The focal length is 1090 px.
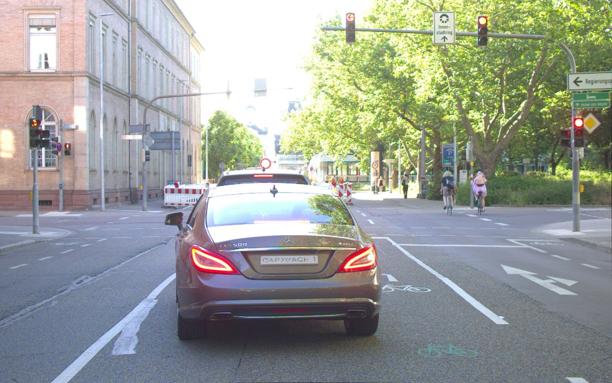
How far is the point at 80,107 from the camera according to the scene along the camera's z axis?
157 ft

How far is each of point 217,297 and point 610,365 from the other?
3.28m

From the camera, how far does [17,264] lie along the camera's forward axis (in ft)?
64.6

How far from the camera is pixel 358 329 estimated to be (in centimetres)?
1000

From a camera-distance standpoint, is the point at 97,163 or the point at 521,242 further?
the point at 97,163

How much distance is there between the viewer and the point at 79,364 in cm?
897

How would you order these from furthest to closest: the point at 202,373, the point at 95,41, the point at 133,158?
the point at 133,158
the point at 95,41
the point at 202,373

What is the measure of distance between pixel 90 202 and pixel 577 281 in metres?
34.3

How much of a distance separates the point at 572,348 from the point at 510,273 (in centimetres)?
768

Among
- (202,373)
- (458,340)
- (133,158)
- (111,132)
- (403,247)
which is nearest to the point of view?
(202,373)

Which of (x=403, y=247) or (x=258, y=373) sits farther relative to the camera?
(x=403, y=247)

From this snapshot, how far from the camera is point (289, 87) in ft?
168

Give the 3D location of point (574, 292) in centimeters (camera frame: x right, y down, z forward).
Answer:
(365, 140, 1471)

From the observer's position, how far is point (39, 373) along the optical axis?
28.1 ft

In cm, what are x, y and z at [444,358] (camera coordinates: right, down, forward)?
(119, 143, 922)

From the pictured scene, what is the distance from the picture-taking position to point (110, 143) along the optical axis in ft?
169

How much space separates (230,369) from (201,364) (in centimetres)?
23

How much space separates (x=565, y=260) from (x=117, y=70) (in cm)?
3640

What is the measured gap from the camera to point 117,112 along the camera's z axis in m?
53.3

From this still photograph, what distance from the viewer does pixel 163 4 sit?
6822 centimetres

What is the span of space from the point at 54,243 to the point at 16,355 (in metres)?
16.9

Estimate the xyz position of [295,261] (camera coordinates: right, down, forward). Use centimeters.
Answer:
(-7, 62, 925)

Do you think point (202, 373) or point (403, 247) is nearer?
point (202, 373)
